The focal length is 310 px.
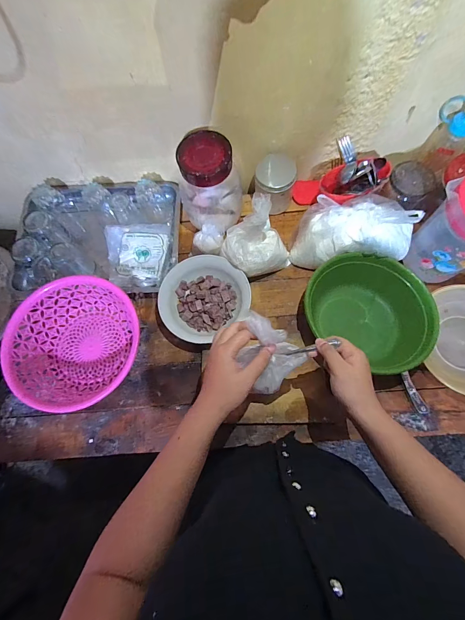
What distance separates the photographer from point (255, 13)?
435 mm

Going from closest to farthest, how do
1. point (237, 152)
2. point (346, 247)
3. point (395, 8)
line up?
point (395, 8) < point (346, 247) < point (237, 152)

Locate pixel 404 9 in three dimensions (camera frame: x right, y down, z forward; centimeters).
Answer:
(24.4, -42.6, 43.3)

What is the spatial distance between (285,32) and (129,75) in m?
0.256

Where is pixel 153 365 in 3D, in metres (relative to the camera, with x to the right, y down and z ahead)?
(-0.166, 0.116, 0.643)

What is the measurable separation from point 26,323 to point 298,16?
70.4 cm

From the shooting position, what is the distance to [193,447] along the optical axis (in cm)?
36.4

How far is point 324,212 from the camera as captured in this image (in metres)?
0.603

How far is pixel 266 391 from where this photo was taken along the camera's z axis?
53.6cm

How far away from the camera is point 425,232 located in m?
0.600

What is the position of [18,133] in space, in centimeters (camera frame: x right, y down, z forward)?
(-43.5, -35.8, 62.1)

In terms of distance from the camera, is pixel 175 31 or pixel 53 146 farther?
pixel 53 146

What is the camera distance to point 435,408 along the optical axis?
0.590 metres

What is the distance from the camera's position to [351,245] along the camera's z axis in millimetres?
596

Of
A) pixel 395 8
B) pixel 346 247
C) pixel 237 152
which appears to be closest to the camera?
pixel 395 8

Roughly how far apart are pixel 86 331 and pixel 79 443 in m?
0.229

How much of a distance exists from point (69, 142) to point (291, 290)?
0.564m

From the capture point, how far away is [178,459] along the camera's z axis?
1.180 feet

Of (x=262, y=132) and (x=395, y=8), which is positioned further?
(x=262, y=132)

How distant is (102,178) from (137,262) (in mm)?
236

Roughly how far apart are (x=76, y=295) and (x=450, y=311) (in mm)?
790

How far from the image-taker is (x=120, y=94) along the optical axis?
0.539m

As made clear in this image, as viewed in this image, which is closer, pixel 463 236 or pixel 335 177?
pixel 463 236
